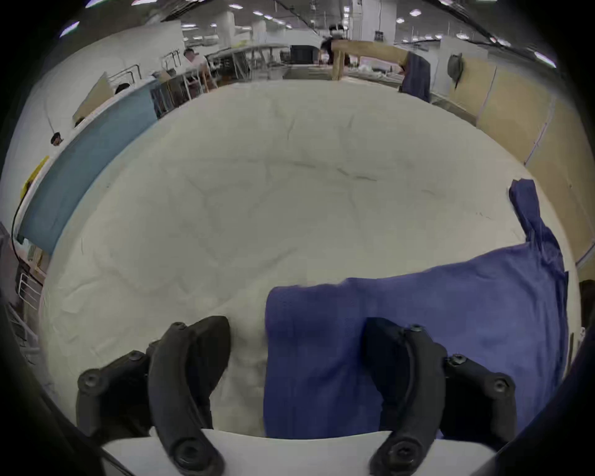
From the viewpoint of this photo, the spot at pixel 213,279 is 13.2 cm away.
Between the spot at pixel 211,205 and the spot at pixel 260,268, the one that comes first in depth is the spot at pixel 260,268.
The estimated depth of the spot at pixel 388,234 from the camera is 13.7 cm.
The spot at pixel 190,311 is at a depth of 11.8 cm.
Looking through the camera, the spot at pixel 381,251 is about 12.8 cm away.
Relative to the camera, the spot at pixel 292,150 sits at a depth of 25.2 cm.
